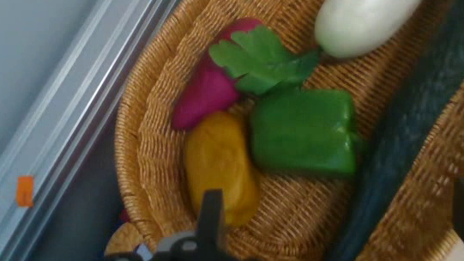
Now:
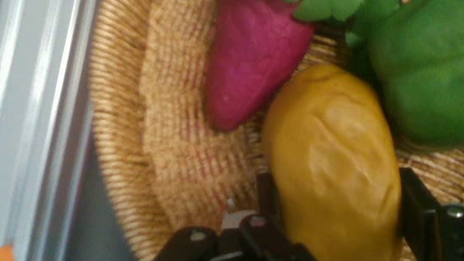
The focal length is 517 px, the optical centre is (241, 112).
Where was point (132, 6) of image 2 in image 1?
[156, 58]
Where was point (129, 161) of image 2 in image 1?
[129, 132]
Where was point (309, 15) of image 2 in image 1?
[240, 87]
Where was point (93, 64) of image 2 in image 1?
[128, 80]
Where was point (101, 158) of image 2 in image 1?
[117, 125]
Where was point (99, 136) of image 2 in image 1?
[119, 114]
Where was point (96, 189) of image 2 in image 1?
[97, 161]
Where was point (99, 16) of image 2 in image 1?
[139, 58]
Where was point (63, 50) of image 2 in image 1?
[108, 66]
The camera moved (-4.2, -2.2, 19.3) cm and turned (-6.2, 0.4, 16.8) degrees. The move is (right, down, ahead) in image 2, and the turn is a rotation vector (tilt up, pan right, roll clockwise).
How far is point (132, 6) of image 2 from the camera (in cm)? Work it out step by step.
Same point in image 1: (156, 58)
Lens distortion: small
Without the rotation = (156, 58) rotated by (6.2, -0.4, -16.8) degrees = (131, 29)
Parallax in y = 29 − 6 = 23 px
Pixels from centre = 29 − 112 = -83 px
Depth = (focal length × move down − pixels from centre × move ahead) / parallax = (517 × (-2.2) − (-83) × 19.3) / 23 = (-1137.4 − (-1601.9)) / 23 = 464.5 / 23 = 20.2 cm
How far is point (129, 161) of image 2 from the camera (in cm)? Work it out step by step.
Same point in image 1: (129, 132)
Lens distortion: small
Without the rotation = (129, 132) rotated by (6.2, -0.4, -16.8) degrees = (128, 109)
Parallax in y = 109 − 161 = -52 px
Pixels from centre = 109 − 112 = -3 px
Depth = (focal length × move down − pixels from centre × move ahead) / parallax = (517 × (-2.2) − (-3) × 19.3) / (-52) = (-1137.4 − (-57.9)) / (-52) = -1079.5 / (-52) = 20.8 cm
